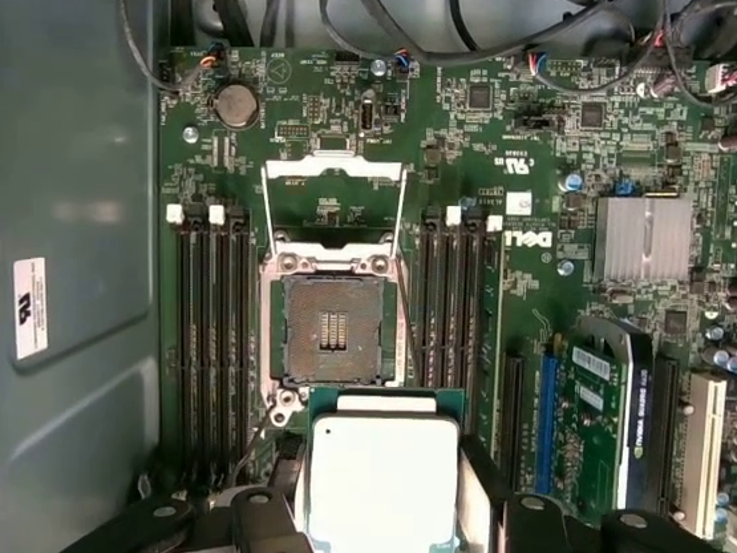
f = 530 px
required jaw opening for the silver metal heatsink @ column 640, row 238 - 0.047 m
